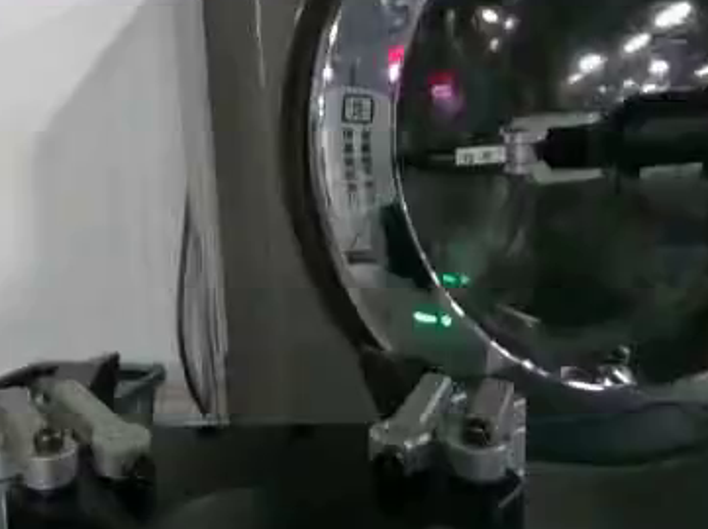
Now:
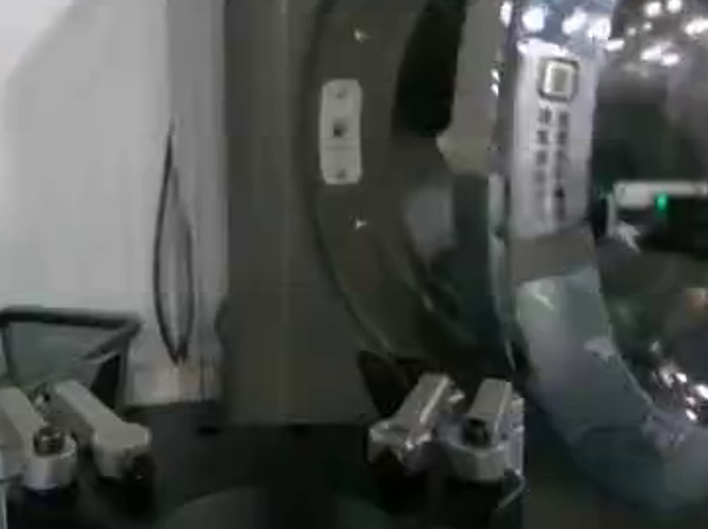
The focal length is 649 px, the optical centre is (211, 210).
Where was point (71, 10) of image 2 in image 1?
[89, 77]
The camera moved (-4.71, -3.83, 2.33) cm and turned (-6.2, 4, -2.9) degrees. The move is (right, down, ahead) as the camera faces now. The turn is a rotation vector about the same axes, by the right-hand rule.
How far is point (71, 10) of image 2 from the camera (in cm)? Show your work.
Same point in image 1: (89, 77)
Lens distortion: small
With the camera's turn undone = (89, 77) rotated by (6.2, -4, 2.9) degrees = (46, -8)
Parallax in x = 46 - 71 = -25 px
Pixels from centre = 46 - 211 = -165 px
Depth = (focal length * move right - pixels from centre * move ahead) / parallax = (649 * (-4.71) - (-165) * 2.33) / (-25) = (-3056.79 - (-384.45)) / (-25) = -2672.34 / (-25) = 106.9 cm
